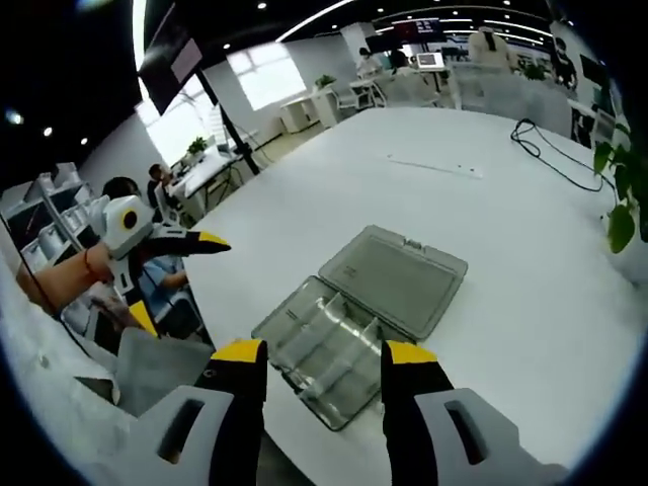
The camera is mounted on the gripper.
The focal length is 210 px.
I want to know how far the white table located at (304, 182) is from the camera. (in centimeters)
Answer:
~58.4 cm
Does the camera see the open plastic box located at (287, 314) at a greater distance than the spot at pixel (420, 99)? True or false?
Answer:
False
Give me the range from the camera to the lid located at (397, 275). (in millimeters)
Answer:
~258 mm
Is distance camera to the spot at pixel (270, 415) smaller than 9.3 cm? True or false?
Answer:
False
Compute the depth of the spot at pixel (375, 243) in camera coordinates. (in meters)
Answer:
~0.305 m
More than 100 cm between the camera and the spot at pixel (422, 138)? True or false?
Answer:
False
